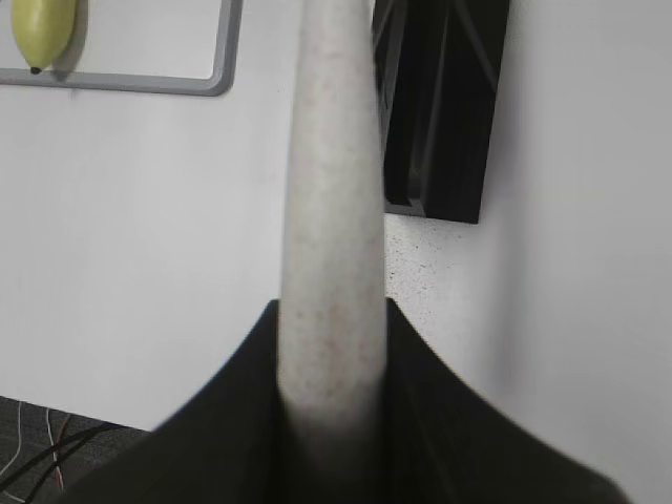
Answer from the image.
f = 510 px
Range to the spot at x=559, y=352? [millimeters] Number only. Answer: 291
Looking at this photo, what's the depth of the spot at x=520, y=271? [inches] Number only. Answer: 11.7
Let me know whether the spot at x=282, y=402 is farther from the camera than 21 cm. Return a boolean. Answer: False
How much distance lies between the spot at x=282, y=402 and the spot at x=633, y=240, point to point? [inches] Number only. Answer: 10.3
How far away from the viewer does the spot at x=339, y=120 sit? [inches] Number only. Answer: 3.4
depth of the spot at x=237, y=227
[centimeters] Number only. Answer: 33.2
